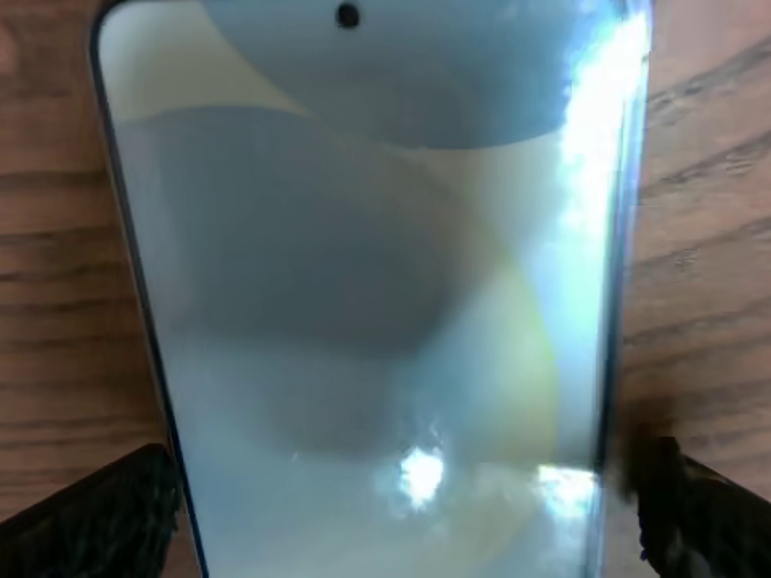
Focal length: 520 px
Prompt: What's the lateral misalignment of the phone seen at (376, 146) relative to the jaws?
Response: left: 0.2 inches

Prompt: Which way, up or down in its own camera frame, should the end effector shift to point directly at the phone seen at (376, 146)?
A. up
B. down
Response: A

